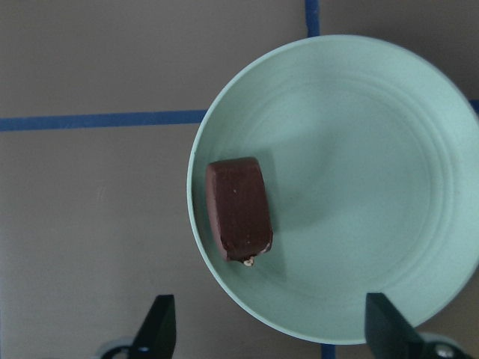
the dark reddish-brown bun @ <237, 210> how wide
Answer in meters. 0.037
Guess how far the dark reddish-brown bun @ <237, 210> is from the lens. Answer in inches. 8.3
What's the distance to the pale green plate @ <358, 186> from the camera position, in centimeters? 24.7
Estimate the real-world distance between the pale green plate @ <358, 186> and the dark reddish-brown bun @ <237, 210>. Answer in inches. 3.7
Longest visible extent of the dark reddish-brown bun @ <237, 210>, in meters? 0.067
